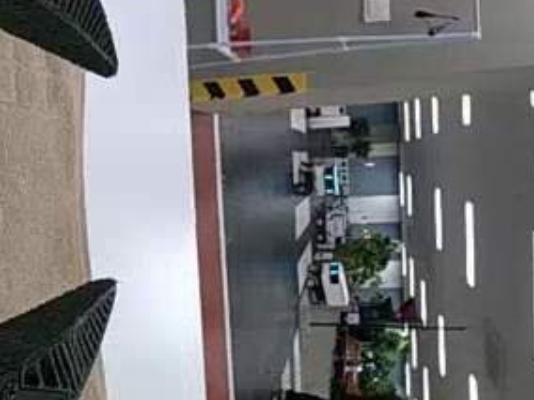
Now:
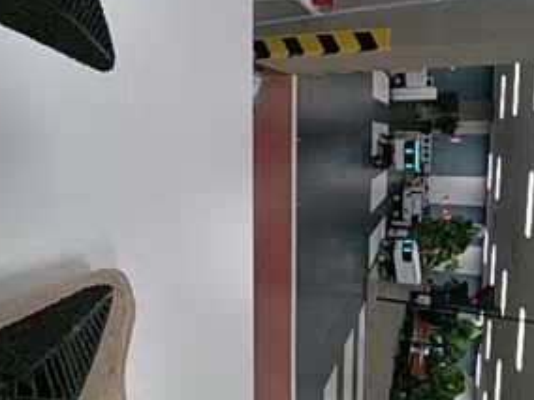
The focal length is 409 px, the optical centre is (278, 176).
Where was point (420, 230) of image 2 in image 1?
[343, 251]
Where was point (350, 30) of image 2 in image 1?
[269, 75]
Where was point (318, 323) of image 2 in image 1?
[254, 358]
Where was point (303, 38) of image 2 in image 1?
[224, 83]
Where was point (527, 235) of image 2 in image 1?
[438, 247]
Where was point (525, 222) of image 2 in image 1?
[436, 235]
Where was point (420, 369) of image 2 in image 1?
[354, 386]
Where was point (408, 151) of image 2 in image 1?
[328, 177]
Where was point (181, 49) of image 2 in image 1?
[128, 151]
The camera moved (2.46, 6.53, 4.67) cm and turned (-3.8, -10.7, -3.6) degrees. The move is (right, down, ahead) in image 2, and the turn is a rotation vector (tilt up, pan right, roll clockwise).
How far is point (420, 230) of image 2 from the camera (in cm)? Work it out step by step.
In image 1: (343, 251)
Lens distortion: small
Without the rotation = (343, 251) rotated by (3.8, 10.7, 3.6) degrees = (419, 233)
Parallax in y = 233 − 230 = 3 px, too small to triangulate
Depth by eye ≈ 868.7 cm
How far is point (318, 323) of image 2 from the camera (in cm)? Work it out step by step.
In image 1: (254, 358)
Lens distortion: small
Without the rotation = (254, 358) rotated by (3.8, 10.7, 3.6) degrees = (320, 328)
Parallax in y = 328 − 323 = 5 px, too small to triangulate
Depth by eye ≈ 408.1 cm
